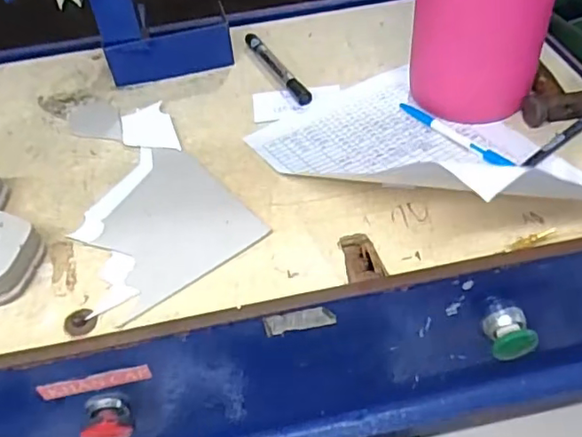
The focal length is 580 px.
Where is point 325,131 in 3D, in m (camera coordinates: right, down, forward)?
(0.033, -0.085, 0.565)

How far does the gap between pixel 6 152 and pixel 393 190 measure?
0.376 metres

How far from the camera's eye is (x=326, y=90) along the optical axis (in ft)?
2.012

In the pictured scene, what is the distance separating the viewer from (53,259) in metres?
0.469

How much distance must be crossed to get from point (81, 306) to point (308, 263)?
0.571 ft

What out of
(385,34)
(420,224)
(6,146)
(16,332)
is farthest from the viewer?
(385,34)

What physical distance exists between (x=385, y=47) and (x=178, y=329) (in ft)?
1.371

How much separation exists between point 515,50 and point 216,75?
0.305m

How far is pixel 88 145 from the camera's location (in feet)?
1.882

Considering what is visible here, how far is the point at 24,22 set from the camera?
147.7 cm

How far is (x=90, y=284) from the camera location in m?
0.449

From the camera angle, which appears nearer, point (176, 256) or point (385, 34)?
point (176, 256)

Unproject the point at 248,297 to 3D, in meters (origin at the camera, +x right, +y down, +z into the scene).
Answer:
(-0.031, 0.059, 0.432)

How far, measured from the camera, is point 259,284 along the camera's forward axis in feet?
1.441

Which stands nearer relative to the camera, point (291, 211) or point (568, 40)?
point (291, 211)

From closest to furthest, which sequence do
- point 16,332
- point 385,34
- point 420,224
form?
point 16,332 < point 420,224 < point 385,34

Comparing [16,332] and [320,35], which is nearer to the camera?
[16,332]

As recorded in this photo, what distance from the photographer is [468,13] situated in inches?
20.04

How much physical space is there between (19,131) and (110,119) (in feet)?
0.317

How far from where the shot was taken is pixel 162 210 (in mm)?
495

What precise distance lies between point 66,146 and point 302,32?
312 mm

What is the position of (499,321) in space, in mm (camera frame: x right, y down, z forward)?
(169, 84, 473)

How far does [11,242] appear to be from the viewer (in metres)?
0.443
